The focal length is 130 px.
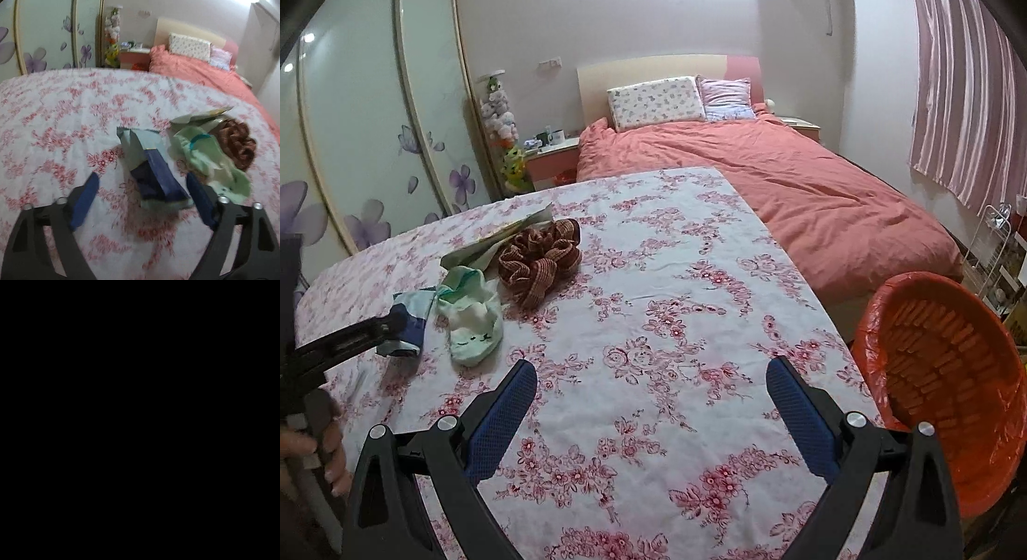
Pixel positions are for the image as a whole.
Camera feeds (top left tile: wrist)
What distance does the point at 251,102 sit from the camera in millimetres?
994

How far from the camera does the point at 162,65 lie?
3.745 ft

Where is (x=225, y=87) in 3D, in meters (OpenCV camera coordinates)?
(0.878, -0.540, 1.078)

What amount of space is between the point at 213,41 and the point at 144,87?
7.047 ft

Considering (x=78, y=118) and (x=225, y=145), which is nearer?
(x=225, y=145)

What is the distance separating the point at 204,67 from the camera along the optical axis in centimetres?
138.4

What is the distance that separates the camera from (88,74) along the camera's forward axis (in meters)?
0.310

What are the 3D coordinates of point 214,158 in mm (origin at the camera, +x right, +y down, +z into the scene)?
(105, 26, 167)

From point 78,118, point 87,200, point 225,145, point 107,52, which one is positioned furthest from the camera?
point 107,52

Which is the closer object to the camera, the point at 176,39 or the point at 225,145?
the point at 225,145

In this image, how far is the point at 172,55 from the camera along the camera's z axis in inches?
57.08

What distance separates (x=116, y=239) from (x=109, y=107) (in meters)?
0.196

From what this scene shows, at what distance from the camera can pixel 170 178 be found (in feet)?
0.370

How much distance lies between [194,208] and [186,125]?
0.368 ft

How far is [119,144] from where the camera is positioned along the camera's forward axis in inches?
6.87

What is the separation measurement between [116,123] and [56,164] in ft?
0.350

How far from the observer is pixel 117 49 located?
1.588 metres
